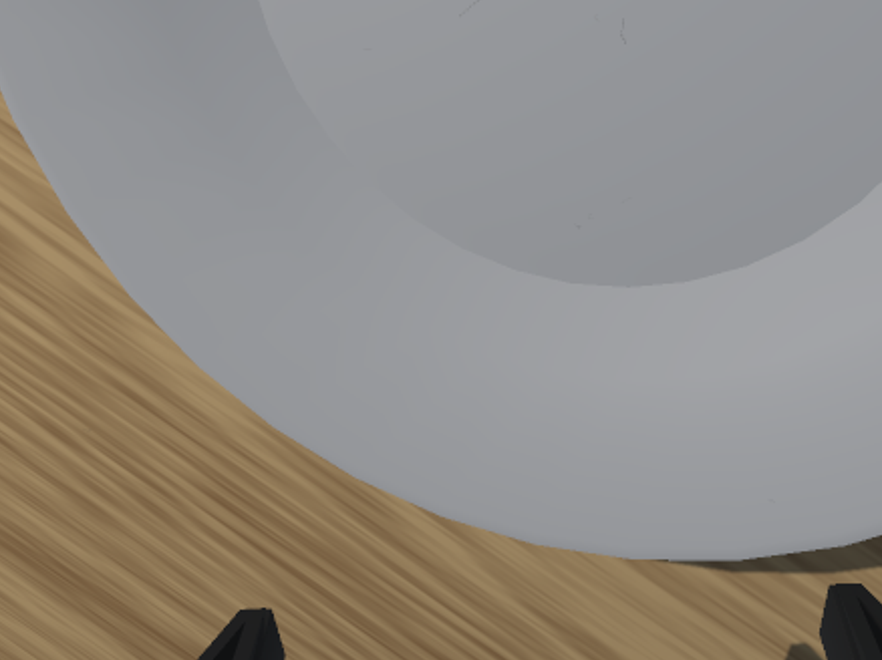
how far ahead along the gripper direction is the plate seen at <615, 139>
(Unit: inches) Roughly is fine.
Around 3 in to go.
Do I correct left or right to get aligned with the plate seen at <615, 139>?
Right, that's it.
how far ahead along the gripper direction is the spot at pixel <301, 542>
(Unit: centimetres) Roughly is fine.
Roughly 9 cm.
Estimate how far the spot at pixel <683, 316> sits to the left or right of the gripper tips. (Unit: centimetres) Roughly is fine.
Close to 3 cm to the right.
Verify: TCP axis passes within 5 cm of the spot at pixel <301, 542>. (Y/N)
N.
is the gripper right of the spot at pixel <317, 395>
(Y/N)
Y.
